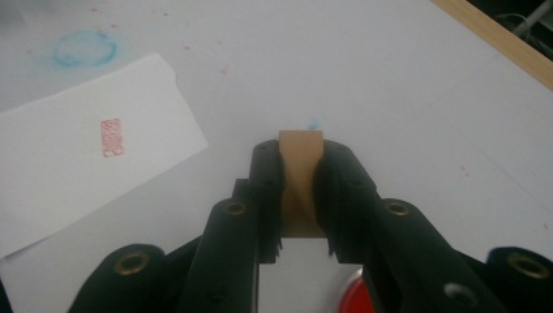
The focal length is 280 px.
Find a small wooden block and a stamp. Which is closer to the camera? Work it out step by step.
Small wooden block: at (300, 142), depth ≈ 9.9 cm
Stamp: at (112, 134), depth ≈ 21.1 cm
Comparison: 9.9 < 21.1
Closer to the camera: small wooden block
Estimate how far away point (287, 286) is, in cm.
18.1
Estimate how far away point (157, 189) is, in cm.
19.7
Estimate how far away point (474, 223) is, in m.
0.222
